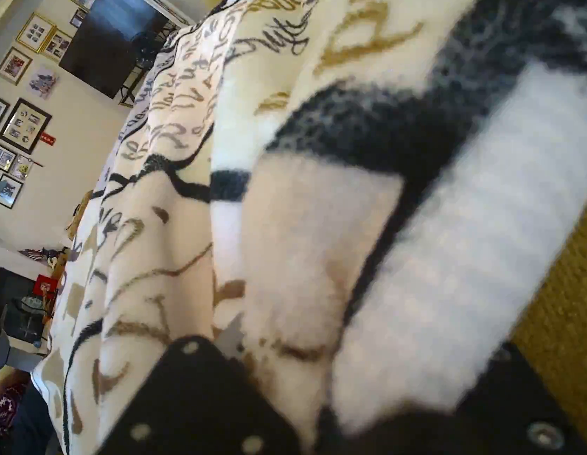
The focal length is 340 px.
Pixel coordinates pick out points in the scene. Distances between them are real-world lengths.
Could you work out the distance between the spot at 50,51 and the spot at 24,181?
Approximately 172.1 cm.
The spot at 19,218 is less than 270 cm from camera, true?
No.
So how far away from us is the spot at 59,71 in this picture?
Approximately 417.7 cm.
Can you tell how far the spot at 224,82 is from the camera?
Approximately 16.9 cm.
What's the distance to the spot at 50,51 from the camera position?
Approximately 406.9 cm.
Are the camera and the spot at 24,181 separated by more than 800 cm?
No.
